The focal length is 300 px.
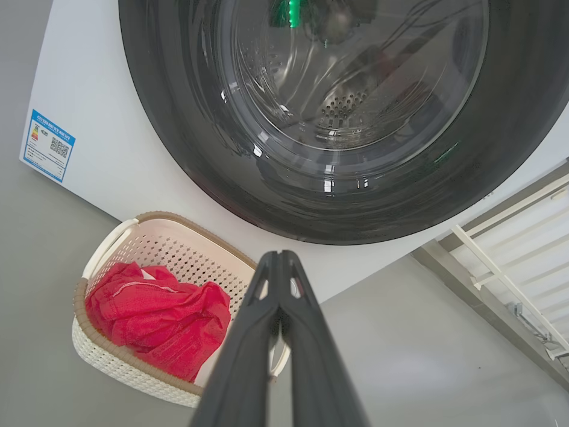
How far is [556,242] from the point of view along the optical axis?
1.39m

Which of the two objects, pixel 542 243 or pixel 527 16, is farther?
pixel 542 243

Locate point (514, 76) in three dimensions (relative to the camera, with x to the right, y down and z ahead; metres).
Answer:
(0.255, -0.152, 0.316)

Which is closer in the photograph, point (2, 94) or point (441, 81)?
point (441, 81)

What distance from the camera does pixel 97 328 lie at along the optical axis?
0.39m

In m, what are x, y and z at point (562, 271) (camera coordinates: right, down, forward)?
(1.495, 0.308, 1.477)

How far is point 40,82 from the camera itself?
39.9cm

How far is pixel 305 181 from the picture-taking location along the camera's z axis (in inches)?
17.72

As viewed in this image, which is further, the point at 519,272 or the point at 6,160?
the point at 519,272

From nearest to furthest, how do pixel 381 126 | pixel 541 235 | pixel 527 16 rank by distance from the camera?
1. pixel 527 16
2. pixel 381 126
3. pixel 541 235

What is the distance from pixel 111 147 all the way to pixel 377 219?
41.4cm

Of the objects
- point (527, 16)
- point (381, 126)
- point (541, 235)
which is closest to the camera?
point (527, 16)

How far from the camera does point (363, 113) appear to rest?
0.41 m

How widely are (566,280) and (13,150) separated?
228.7cm

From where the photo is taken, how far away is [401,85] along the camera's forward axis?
0.38 meters

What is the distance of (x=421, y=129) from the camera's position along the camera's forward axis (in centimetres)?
39.3

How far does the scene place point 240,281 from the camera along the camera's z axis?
0.55 m

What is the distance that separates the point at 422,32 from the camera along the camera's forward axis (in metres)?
0.34

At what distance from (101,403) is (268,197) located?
0.37m

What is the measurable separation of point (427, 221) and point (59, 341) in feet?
1.75

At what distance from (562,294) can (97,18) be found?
223.9 cm

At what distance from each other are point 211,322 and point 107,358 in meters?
0.14

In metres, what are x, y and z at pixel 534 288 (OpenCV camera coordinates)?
(1.405, 0.421, 1.554)
